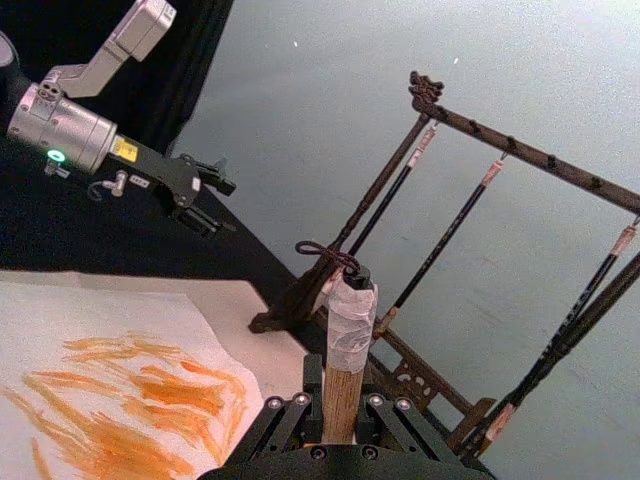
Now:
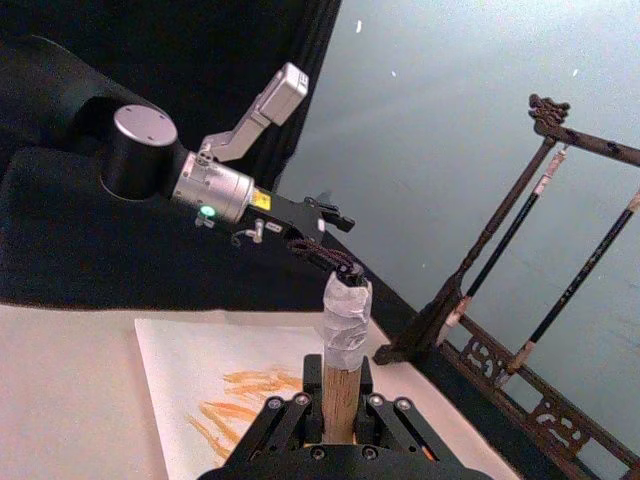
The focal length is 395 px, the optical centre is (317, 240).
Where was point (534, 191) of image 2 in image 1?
[407, 164]
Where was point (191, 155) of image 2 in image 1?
[33, 86]
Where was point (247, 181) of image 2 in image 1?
[107, 126]
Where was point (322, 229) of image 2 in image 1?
[197, 188]
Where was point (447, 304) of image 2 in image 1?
[325, 272]
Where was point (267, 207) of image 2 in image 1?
[133, 159]
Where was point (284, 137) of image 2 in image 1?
[180, 99]
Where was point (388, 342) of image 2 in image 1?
[265, 310]
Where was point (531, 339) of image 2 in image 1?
[395, 304]
